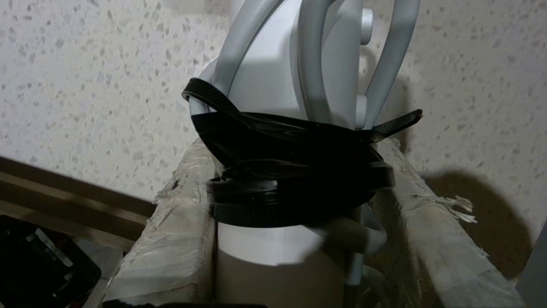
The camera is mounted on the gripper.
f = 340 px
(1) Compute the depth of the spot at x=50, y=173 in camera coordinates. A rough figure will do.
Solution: ~7 inches
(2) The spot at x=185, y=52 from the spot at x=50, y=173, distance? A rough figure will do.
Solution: ~4 inches
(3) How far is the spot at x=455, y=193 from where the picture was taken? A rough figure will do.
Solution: ~7 inches
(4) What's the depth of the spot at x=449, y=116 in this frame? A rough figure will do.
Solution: ~7 inches
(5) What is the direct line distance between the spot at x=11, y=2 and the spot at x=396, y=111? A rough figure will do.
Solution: ~8 inches
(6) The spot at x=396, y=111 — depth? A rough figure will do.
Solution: ~7 inches
